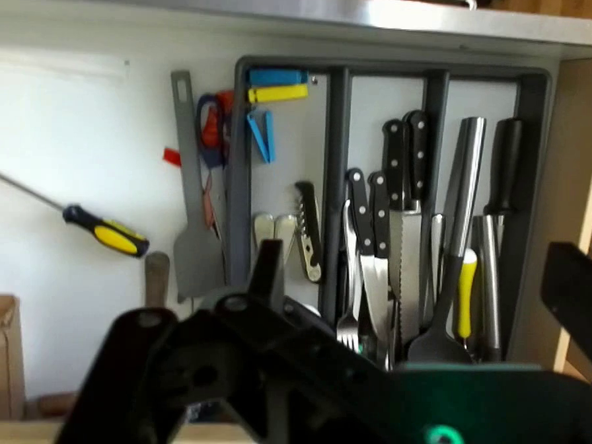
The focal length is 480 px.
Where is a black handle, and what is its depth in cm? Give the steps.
Pixel: (508, 137)
Endpoints: (497, 214), (510, 119)
Apparent span = sqrt((510 - 497)^2 + (214 - 119)^2) = 96 px
Physical span: about 10.9 cm
Depth = focal length * physical span / apparent span = 480 * 10.9 / 96 = 54.5 cm
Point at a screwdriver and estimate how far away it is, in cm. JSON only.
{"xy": [108, 231], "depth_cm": 52.8}
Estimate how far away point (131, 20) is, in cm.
46.9
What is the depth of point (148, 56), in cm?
51.1
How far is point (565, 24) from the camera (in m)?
0.402
